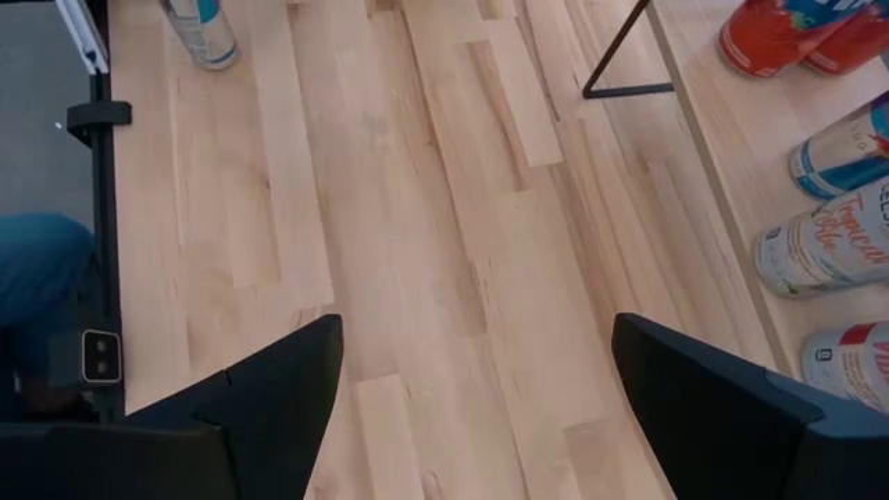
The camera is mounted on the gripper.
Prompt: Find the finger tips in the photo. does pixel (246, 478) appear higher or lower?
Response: Lower

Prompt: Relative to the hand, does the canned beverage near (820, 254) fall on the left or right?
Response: Right

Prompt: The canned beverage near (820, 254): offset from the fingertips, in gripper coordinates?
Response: Right 0.224 m; down 0.042 m; forward 0.161 m

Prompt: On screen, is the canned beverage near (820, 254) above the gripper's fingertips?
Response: Yes

